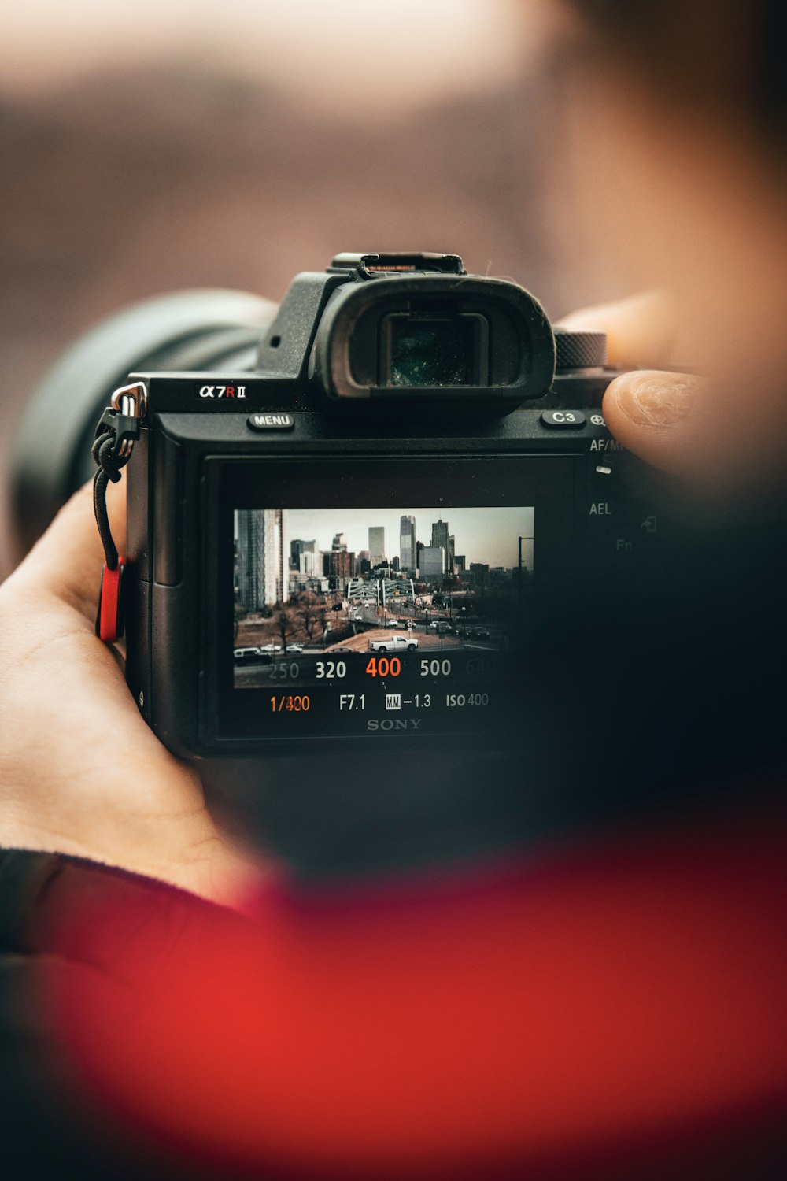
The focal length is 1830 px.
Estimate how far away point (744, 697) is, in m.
0.358
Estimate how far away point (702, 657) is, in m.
0.358
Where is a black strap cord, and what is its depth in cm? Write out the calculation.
Location: (112, 464)
Edges: (108, 568), (127, 386)
Size in pixels = sqrt((127 - 108)**2 + (568 - 386)**2) = 183 px
Real size ~ 3.5 cm
Depth = focal length * real size / size in pixels = 1830 * 3.5 / 183 = 35.0 cm
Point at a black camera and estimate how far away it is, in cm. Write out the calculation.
Location: (365, 514)
Edges: (138, 703), (600, 335)
Size in pixels = sqrt((600 - 138)**2 + (703 - 335)**2) = 591 px
Real size ~ 11.2 cm
Depth = focal length * real size / size in pixels = 1830 * 11.2 / 591 = 34.7 cm
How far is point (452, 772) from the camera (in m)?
0.365
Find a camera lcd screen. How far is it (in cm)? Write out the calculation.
Location: (384, 595)
Edges: (210, 645), (567, 538)
Size in pixels = sqrt((567 - 210)**2 + (645 - 538)**2) = 373 px
Real size ~ 7.1 cm
Depth = focal length * real size / size in pixels = 1830 * 7.1 / 373 = 34.8 cm
